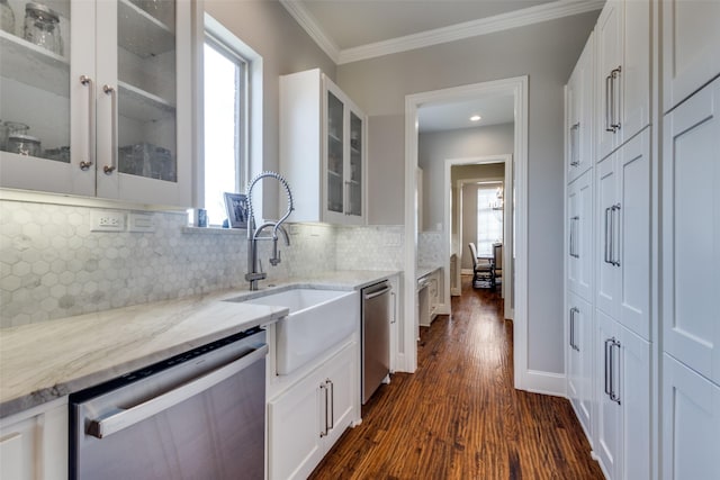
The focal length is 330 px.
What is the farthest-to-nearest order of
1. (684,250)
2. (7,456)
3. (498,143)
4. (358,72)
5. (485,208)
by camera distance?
(485,208) > (498,143) > (358,72) > (684,250) > (7,456)

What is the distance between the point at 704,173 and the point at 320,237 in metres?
2.28

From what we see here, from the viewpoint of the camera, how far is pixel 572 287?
7.27 ft

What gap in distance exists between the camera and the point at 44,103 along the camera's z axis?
890mm

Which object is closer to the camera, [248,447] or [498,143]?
[248,447]

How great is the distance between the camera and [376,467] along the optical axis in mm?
1672

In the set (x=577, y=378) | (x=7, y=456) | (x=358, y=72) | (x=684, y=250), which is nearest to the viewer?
(x=7, y=456)

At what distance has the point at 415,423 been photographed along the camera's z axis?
2078mm

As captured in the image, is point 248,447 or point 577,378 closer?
point 248,447

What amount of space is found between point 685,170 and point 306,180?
1.84 meters

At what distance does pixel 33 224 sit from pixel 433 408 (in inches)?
90.1

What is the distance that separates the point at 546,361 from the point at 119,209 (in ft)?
9.26

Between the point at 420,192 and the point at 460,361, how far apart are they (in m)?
2.83

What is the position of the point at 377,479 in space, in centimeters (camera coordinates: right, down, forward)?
(8, 114, 158)

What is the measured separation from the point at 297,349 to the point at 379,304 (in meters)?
1.13

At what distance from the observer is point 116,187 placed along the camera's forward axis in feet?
3.34

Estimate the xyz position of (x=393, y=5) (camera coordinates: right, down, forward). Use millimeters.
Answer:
(244, -1726, 2449)

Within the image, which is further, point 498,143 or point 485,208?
point 485,208

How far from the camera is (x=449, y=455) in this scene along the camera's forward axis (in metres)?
1.77

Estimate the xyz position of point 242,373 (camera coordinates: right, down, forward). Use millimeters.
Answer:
(-377, 429, 1069)

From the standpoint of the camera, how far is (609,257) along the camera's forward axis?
1505 millimetres

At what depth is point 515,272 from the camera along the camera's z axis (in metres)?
2.63

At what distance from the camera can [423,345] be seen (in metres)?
3.63
